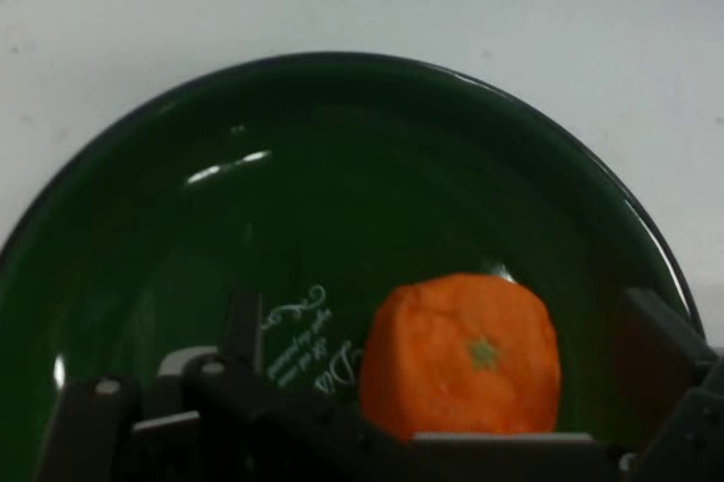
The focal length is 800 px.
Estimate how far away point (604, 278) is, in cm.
25.4
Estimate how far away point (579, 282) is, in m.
0.26
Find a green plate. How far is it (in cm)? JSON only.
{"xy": [144, 245], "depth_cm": 27.3}
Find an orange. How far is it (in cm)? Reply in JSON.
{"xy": [460, 358], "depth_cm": 21.4}
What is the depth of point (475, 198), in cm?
27.5
